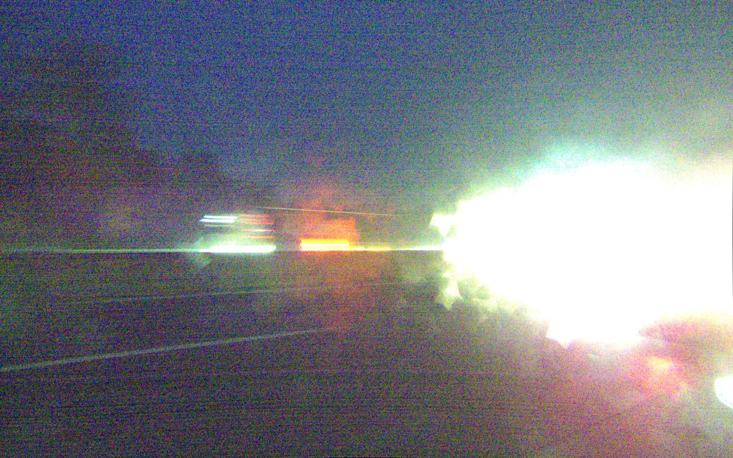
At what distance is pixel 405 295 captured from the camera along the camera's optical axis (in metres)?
8.72

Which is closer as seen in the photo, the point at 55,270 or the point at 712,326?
the point at 712,326

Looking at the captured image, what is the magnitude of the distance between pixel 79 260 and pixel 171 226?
45.5 meters

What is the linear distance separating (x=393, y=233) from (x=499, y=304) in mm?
28627

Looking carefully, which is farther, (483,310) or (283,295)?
(283,295)

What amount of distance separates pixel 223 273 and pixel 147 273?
1663mm

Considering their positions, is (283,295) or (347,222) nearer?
(283,295)

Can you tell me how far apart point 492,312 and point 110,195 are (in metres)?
46.9

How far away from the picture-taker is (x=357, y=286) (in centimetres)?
1001

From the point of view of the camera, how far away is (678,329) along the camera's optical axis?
19.8 ft

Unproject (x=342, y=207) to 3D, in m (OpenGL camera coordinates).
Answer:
(-2.39, 2.11, -33.79)

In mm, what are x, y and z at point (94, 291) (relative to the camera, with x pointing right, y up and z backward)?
(-5837, -1227, -7982)

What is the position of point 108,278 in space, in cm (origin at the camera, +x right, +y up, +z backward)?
(-579, -99, -834)

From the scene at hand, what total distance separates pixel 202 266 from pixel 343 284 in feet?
12.0

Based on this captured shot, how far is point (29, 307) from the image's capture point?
688 cm

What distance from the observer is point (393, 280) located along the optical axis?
11.2 metres

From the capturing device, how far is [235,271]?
978 cm

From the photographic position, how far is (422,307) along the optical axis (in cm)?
739

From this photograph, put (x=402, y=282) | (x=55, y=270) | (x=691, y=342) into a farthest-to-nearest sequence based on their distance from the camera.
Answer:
(x=402, y=282) > (x=55, y=270) > (x=691, y=342)

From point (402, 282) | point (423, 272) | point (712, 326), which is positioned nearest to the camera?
point (712, 326)

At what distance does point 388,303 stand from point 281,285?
3.49 metres

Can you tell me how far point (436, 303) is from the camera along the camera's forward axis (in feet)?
25.6

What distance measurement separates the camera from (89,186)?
40.8 m
